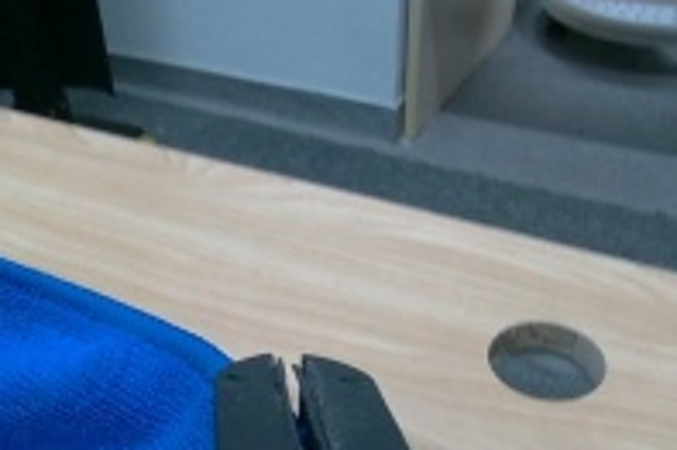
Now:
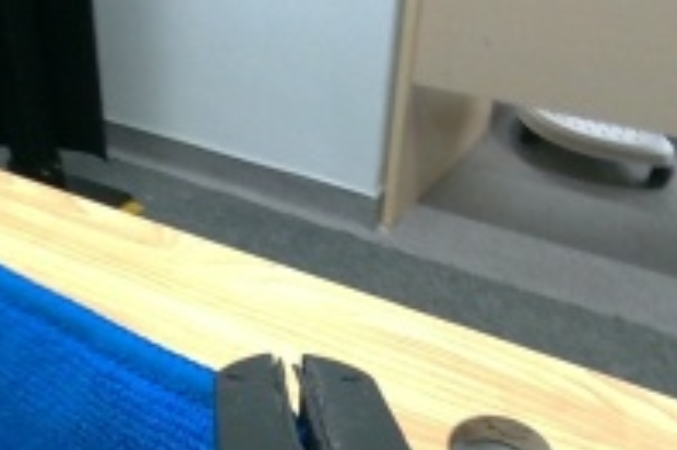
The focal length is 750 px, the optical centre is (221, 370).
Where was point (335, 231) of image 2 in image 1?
[355, 149]
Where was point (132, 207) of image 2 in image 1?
[143, 141]
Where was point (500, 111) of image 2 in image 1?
[523, 3]
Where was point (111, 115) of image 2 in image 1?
[114, 46]
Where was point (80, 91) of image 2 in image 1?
[80, 23]
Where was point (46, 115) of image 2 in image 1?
[47, 52]
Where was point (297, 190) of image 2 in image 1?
[313, 109]
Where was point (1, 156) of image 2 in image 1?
[5, 100]
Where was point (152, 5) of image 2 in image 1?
out of view
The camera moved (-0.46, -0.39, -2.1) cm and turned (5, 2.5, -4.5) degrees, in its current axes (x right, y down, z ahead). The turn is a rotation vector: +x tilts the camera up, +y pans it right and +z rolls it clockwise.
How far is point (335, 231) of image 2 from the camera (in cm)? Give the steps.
Match in image 1: (355, 149)
Lens distortion: small
Corrected for the turn = (355, 149) rotated by (-5, -2.5, 4.5) degrees = (333, 229)
Parallax in x = 333 - 335 = -2 px, too small to triangulate
Estimated depth ≈ 162.6 cm
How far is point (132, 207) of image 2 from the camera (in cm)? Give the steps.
Match in image 1: (143, 141)
Lens distortion: small
Corrected for the turn = (143, 141) rotated by (-5, -2.5, 4.5) degrees = (127, 203)
Parallax in x = 127 - 132 = -5 px, too small to triangulate
Estimated depth ≈ 176.0 cm
